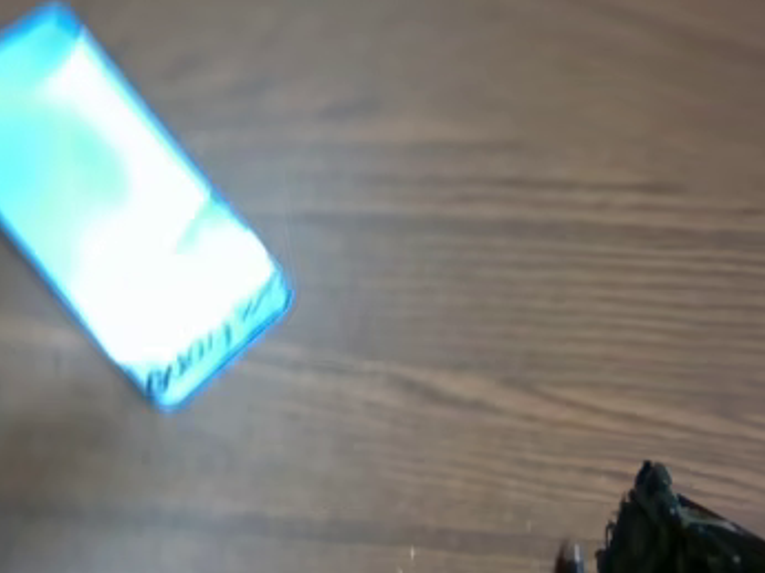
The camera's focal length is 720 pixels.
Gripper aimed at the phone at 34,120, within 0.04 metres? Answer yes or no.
No.
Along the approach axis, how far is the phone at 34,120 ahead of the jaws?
20.9 centimetres.
